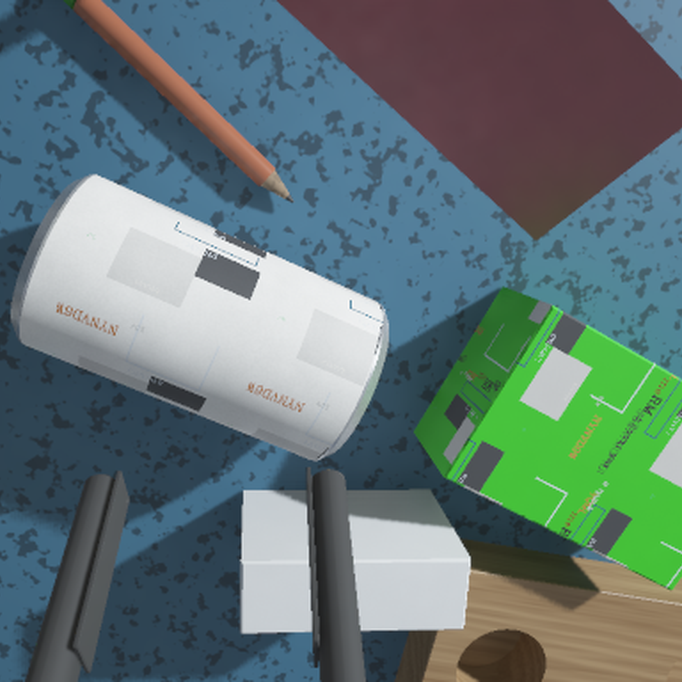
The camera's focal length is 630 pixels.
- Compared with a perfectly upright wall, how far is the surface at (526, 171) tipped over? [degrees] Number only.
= 60
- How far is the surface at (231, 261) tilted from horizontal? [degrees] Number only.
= 55
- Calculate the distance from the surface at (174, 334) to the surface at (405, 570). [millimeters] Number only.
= 125
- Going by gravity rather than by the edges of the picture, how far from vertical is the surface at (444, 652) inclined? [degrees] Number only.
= 90
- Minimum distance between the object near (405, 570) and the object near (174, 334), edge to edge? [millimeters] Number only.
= 32
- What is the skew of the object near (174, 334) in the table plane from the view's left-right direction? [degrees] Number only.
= 26
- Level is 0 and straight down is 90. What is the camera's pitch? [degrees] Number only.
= 74
